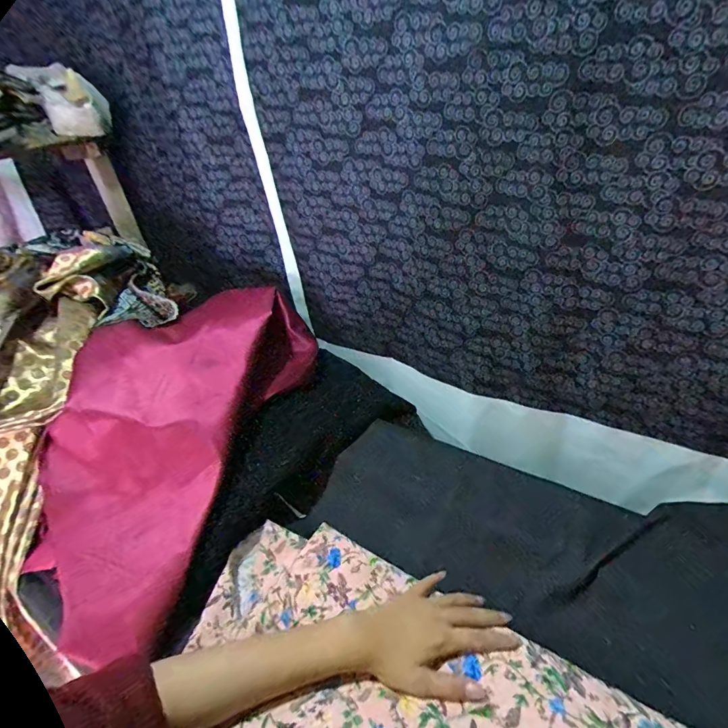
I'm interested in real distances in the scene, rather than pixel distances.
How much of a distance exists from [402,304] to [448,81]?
1.195 ft

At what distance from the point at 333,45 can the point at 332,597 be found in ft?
2.43

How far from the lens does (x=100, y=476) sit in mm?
512

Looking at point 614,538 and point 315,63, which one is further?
point 315,63

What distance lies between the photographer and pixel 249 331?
70.3 cm

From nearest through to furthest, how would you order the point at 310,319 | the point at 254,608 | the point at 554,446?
the point at 254,608
the point at 554,446
the point at 310,319

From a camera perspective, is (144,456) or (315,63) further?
(315,63)

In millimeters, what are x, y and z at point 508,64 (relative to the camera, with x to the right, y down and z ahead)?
(173, -359, 483)

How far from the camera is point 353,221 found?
29.01 inches

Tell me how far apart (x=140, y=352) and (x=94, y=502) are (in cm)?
20.8

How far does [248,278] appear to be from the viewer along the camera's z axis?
0.94 m

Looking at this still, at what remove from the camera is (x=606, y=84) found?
449 millimetres

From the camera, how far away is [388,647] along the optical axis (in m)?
0.39

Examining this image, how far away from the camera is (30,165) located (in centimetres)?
110.7

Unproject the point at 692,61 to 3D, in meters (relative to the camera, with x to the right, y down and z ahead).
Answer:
(0.333, -0.307, 0.409)

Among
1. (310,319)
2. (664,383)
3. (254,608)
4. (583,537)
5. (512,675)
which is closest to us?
(512,675)

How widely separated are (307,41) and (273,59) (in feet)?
0.22

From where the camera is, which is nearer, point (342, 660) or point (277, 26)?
point (342, 660)

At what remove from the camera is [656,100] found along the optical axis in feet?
1.44

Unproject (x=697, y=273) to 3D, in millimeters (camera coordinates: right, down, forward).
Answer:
(416, -113, 504)

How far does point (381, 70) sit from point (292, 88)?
0.17 metres

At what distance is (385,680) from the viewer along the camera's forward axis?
376 millimetres

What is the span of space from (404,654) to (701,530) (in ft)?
1.32
